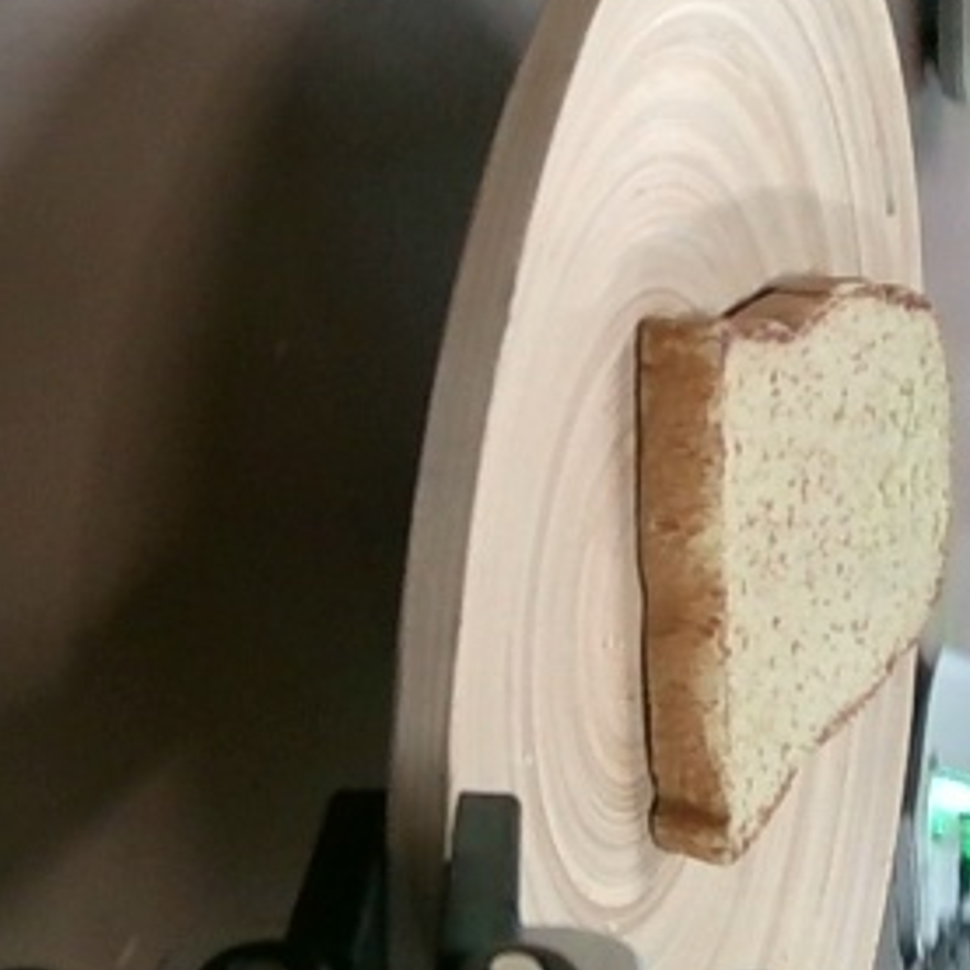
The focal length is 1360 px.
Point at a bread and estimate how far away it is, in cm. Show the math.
Position in the image: (793, 555)
Edges: (793, 281), (793, 782)
Size in the image = 782 - 281 = 501 px
True size ≈ 9.9 cm
Distance = focal length × true size / size in the image = 1360 × 9.9 / 501 = 26.9 cm
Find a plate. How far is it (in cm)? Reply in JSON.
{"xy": [670, 257], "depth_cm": 24.0}
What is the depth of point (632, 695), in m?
0.240
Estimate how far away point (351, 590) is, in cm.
25.2
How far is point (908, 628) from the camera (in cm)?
32.4
